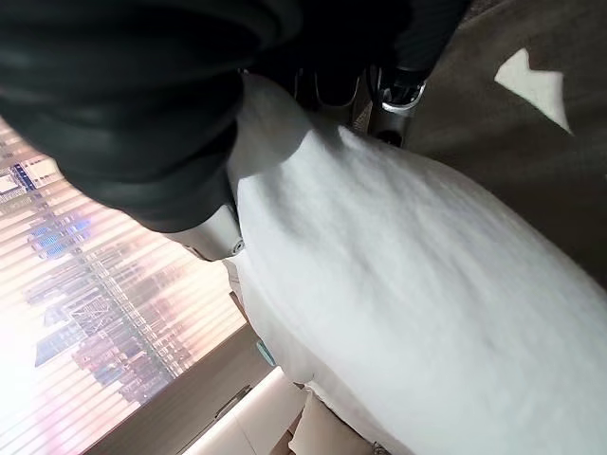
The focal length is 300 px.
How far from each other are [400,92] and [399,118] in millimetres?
13

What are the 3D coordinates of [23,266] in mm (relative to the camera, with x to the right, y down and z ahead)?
(-892, 83, 1004)

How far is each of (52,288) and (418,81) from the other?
51.06 inches

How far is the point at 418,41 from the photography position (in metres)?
0.081

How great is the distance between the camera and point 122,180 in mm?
66

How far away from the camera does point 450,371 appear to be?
0.247ft

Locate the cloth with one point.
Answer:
(407, 265)

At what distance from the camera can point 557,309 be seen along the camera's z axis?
75 mm

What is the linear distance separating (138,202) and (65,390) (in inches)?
53.21

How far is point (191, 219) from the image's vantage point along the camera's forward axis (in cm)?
7.6

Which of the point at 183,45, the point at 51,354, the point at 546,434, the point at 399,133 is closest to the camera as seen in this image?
the point at 183,45

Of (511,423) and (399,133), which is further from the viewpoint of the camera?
(399,133)

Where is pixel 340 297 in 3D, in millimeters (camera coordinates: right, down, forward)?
(12, 13, 73)

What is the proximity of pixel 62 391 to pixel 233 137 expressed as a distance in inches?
53.92

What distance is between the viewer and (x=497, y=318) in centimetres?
7.3

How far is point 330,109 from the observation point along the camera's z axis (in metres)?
0.104

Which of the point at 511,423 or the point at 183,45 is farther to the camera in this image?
the point at 511,423

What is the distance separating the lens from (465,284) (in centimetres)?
6.9
